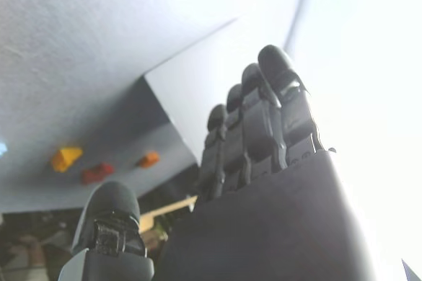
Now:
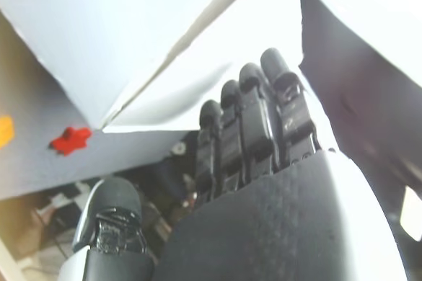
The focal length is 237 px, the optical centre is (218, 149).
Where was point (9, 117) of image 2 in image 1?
[81, 149]
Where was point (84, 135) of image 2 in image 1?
[107, 171]
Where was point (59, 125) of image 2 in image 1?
[98, 160]
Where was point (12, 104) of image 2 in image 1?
[90, 140]
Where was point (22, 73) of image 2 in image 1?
[113, 123]
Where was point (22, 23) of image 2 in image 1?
[176, 116]
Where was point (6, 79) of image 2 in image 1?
[102, 125]
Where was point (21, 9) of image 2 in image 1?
[177, 109]
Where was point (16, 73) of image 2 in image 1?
[111, 123]
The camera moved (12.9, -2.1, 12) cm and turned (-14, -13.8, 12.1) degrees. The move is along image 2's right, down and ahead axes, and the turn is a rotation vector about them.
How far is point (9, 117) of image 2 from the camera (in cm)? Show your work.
Match in image 1: (81, 149)
Lens distortion: small
Corrected for the turn = (81, 149) rotated by (14, 13.8, -12.1) degrees = (144, 114)
Disparity in x = 144 - 9 = 135 px
Pixels from centre = 144 - 218 = -74 px
Depth = (focal length * move right - pixels from centre * move ahead) / disparity = (237 * 12.9 - (-74) * 12) / 135 = (3057.3 - (-888)) / 135 = 3945.3 / 135 = 29.2 cm
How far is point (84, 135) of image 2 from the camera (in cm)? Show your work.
Match in image 1: (107, 171)
Lens distortion: small
Corrected for the turn = (107, 171) rotated by (14, 13.8, -12.1) degrees = (171, 129)
Disparity in x = 171 - 84 = 87 px
Pixels from centre = 171 - 218 = -47 px
Depth = (focal length * move right - pixels from centre * move ahead) / disparity = (237 * 12.9 - (-47) * 12) / 87 = (3057.3 - (-564)) / 87 = 3621.3 / 87 = 41.6 cm
